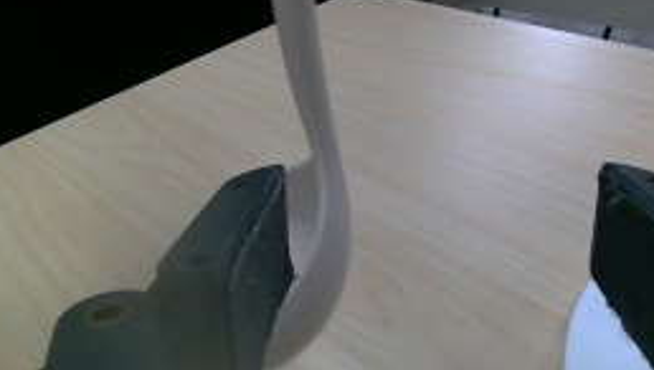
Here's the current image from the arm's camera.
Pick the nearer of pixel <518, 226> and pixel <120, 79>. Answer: pixel <518, 226>
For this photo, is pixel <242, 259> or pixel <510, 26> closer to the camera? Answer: pixel <242, 259>
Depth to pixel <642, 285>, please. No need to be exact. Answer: about 8 cm
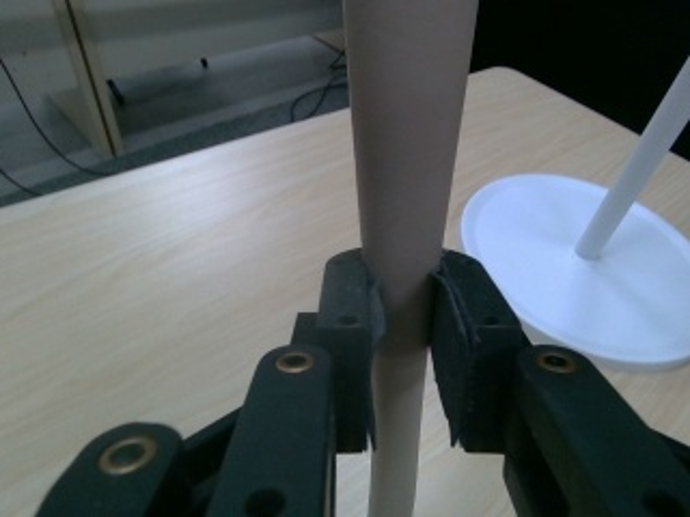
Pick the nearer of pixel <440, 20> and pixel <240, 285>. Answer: pixel <440, 20>
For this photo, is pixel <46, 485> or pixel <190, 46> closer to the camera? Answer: pixel <46, 485>
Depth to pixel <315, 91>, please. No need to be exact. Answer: about 186 cm
